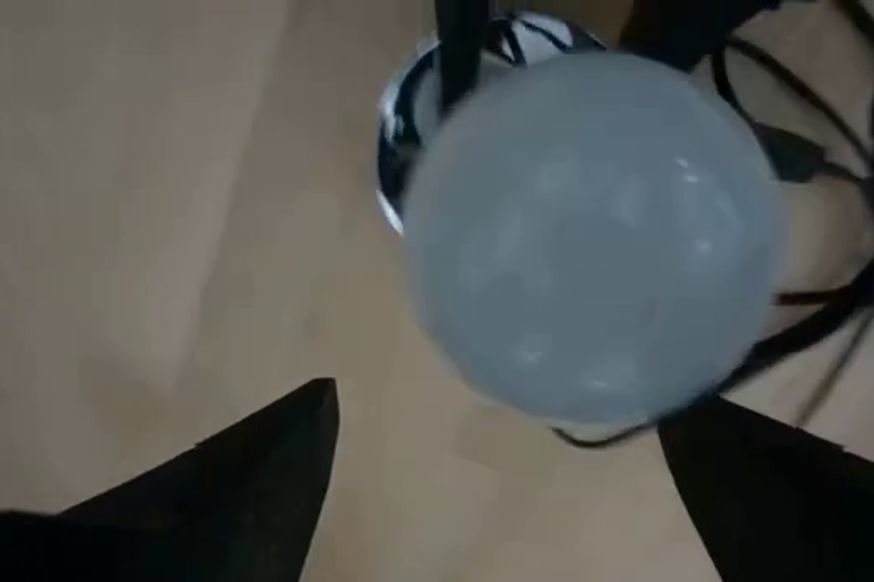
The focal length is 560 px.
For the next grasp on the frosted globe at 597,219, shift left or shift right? right
